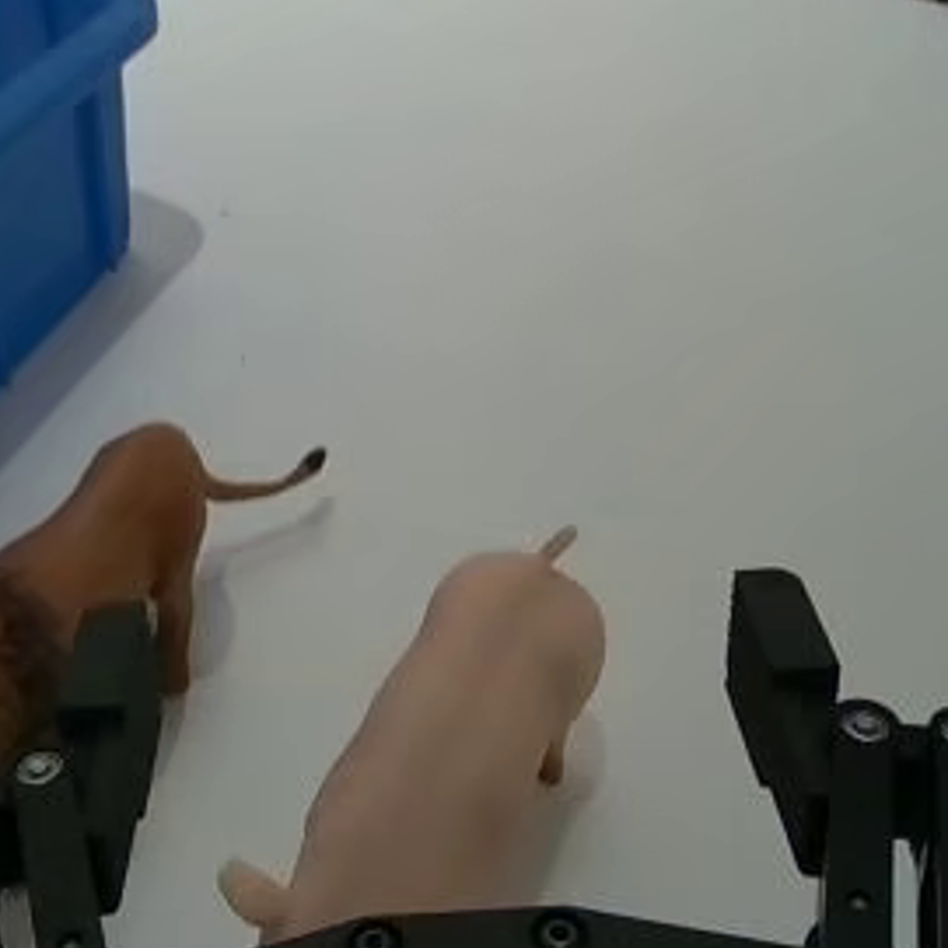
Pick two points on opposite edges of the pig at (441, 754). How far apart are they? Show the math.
Physical size: about 2.9 cm
Opposite edges: (372, 701), (530, 822)
Size in the image = sqrt((530 - 372)^2 + (822 - 701)^2) = 199 px
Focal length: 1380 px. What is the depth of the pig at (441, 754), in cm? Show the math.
Distance = focal length * physical size / size in the image = 1380 * 2.9 / 199 = 20.1 cm
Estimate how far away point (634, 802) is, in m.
0.246
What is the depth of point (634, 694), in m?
0.263
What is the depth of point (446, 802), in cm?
19.2
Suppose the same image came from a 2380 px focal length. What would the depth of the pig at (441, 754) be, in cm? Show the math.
Distance = focal length * physical size / size in the image = 2380 * 2.9 / 199 = 34.7 cm
